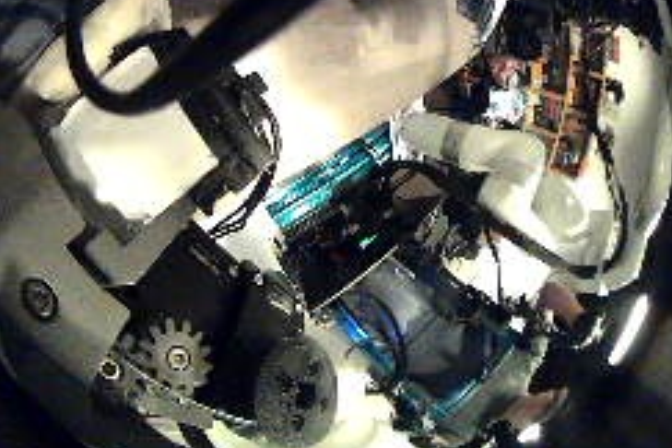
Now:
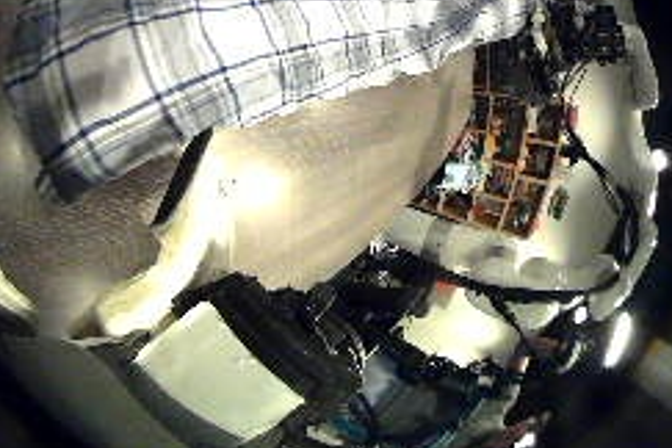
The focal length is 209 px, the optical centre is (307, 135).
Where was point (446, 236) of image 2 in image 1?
[463, 137]
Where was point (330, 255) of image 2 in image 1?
[323, 126]
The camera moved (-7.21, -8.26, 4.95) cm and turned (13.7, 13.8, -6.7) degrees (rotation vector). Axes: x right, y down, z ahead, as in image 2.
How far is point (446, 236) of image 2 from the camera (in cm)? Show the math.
Match in image 1: (463, 137)
Lens distortion: too large to triangulate
Depth by eye ~ 34.2 cm
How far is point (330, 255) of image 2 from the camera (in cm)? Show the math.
Match in image 1: (323, 126)
Lens distortion: too large to triangulate
Depth by eye ~ 21.2 cm
